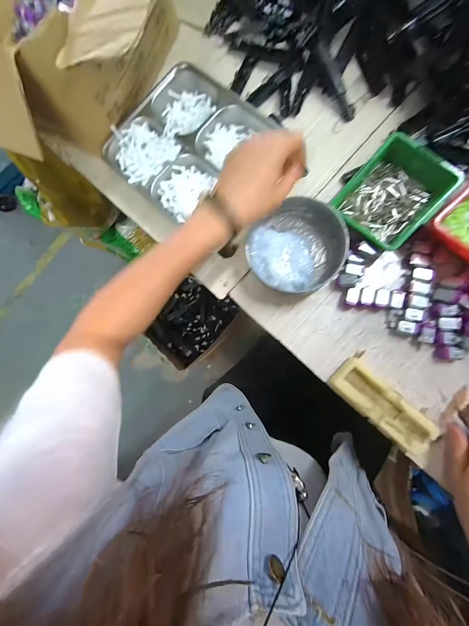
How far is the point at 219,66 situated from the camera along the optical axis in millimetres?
445

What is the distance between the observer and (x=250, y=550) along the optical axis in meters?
0.19

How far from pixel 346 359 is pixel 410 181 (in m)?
0.27

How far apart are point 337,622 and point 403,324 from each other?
31.2 centimetres

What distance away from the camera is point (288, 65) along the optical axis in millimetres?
414

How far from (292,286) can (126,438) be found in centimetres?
107.0

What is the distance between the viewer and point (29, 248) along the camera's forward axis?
140.3 centimetres

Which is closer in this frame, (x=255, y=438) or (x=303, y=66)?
(x=255, y=438)

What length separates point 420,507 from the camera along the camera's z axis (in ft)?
2.06

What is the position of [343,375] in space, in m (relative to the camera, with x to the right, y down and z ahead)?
(0.149, 0.085, 0.338)

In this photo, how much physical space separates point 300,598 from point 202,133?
0.55 m

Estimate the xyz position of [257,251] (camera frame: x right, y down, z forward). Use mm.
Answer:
(36, -95, 381)

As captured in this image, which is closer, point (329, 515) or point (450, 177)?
point (329, 515)

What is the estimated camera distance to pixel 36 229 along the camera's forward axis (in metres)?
1.39

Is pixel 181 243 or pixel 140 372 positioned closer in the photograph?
pixel 181 243

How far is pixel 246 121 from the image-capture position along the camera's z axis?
411 mm

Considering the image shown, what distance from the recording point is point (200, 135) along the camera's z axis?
399mm

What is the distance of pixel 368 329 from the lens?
0.36 metres

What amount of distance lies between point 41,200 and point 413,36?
72.1 cm

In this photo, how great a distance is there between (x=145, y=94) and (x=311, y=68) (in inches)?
11.20

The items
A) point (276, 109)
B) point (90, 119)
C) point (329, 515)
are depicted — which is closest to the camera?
point (329, 515)

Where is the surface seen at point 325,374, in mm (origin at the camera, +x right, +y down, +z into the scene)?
(134, 90, 363)

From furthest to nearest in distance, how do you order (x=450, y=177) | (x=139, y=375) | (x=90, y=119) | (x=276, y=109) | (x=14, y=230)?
(x=14, y=230) > (x=139, y=375) > (x=276, y=109) > (x=90, y=119) > (x=450, y=177)
